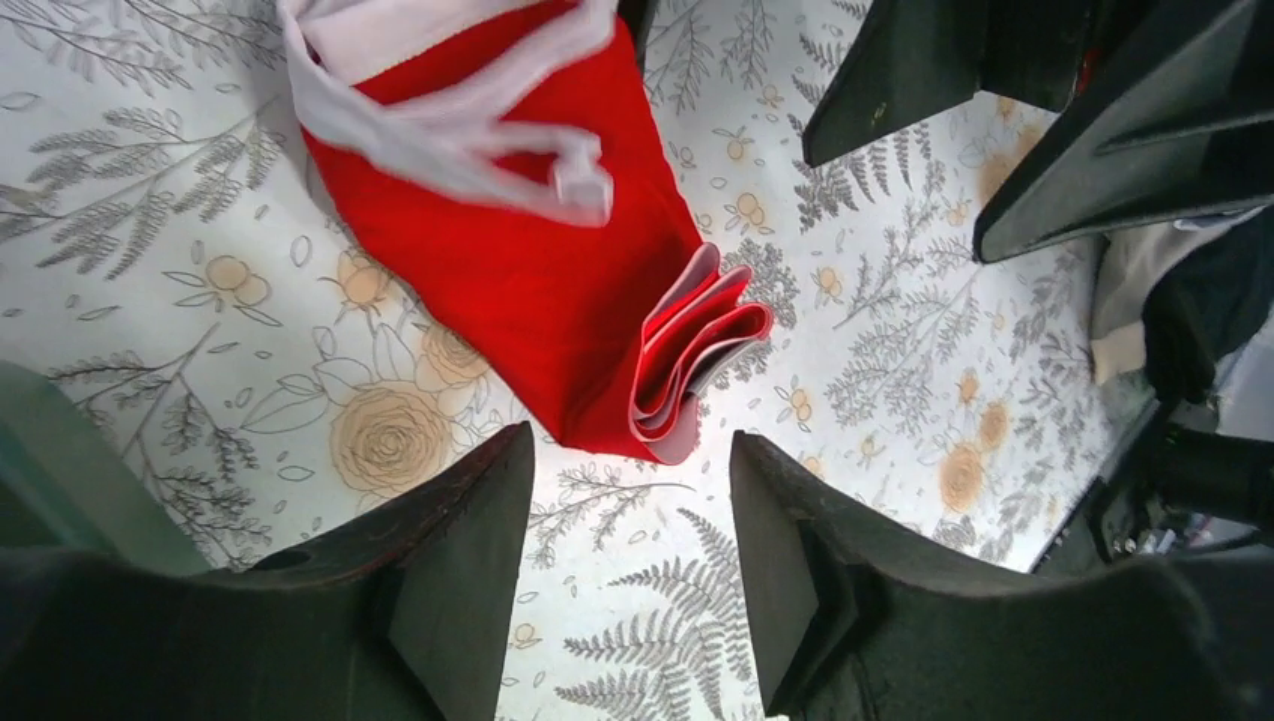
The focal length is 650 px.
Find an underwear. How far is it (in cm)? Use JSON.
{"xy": [480, 128], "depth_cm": 18.4}
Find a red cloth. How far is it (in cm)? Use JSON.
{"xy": [546, 289], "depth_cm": 22.8}
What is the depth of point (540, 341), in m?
0.232
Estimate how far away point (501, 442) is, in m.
0.131
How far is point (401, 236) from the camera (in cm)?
20.4
